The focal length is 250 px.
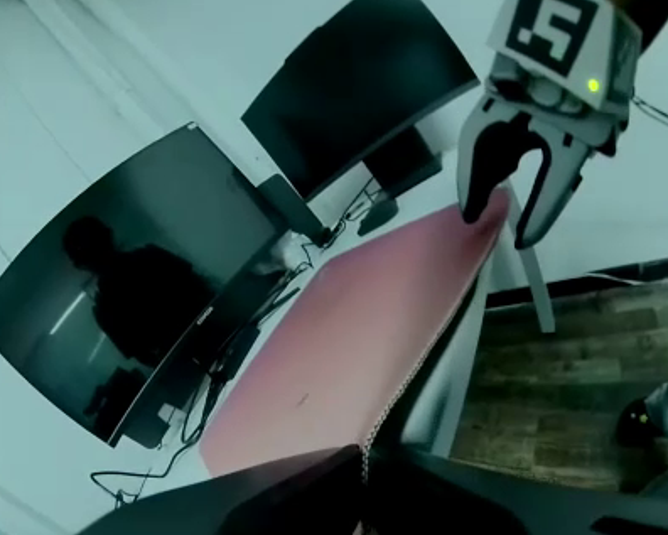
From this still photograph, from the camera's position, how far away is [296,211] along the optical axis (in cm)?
80.7

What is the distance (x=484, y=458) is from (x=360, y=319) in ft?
2.652

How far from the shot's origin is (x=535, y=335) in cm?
81.7

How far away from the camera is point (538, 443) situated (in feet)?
1.695

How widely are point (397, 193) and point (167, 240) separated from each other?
0.517 meters

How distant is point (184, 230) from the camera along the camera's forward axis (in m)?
0.509

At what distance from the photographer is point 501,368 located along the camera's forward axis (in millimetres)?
810

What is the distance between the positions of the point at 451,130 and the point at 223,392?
0.896m

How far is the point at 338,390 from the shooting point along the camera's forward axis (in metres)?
0.182

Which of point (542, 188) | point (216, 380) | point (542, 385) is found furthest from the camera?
point (542, 385)

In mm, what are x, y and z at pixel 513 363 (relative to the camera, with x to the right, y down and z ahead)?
(694, 344, 792)

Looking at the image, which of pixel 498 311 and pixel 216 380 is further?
pixel 498 311

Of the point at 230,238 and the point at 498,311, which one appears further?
the point at 498,311

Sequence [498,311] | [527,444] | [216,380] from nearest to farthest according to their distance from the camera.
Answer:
[216,380] < [527,444] < [498,311]

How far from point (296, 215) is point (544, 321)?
963 mm

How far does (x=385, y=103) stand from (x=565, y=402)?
3.329 ft

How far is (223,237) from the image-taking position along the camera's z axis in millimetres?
556

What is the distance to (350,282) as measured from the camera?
0.359 m

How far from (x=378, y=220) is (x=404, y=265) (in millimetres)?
263

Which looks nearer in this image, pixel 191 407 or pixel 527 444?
pixel 191 407

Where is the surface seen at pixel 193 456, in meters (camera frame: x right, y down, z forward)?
(-0.230, 0.279, 0.302)

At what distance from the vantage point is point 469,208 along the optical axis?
0.220m

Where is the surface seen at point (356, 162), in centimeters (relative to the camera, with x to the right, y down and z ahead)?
(5.6, -27.3, 66.2)
